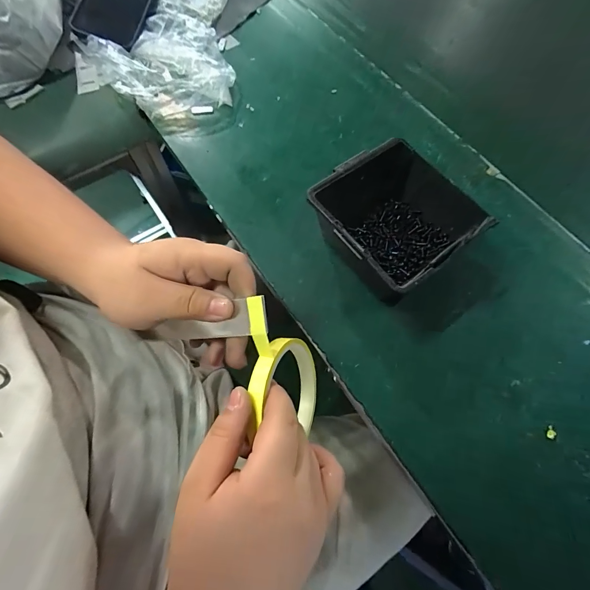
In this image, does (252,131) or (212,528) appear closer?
(212,528)

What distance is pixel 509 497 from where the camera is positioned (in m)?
0.254

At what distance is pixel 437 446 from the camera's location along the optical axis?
0.866ft

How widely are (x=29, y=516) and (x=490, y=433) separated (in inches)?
12.06

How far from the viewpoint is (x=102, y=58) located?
0.399 m

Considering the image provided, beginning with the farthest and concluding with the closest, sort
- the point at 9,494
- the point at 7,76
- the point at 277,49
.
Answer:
1. the point at 277,49
2. the point at 7,76
3. the point at 9,494

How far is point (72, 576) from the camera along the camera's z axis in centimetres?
17.5

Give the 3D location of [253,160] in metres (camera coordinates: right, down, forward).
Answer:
(-0.047, -0.152, 0.379)

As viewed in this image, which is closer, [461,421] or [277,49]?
[461,421]

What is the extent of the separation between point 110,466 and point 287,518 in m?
0.163

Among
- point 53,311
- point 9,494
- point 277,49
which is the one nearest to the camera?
point 9,494

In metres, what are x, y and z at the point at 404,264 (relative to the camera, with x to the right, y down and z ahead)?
(0.102, -0.029, 0.310)

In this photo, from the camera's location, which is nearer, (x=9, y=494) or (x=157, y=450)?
(x=9, y=494)

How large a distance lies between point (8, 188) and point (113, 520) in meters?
0.258

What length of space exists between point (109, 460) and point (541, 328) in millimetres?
385

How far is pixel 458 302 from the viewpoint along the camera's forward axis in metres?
0.313

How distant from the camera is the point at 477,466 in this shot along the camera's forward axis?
0.260 meters

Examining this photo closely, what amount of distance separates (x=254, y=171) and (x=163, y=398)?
9.97 inches

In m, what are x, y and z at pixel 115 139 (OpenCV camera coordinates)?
(-0.209, -0.181, 0.388)

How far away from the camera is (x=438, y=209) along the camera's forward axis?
32.3 centimetres

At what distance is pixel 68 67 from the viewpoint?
1.363 ft

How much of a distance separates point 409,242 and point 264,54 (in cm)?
33.9

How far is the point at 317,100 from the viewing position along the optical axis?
415mm
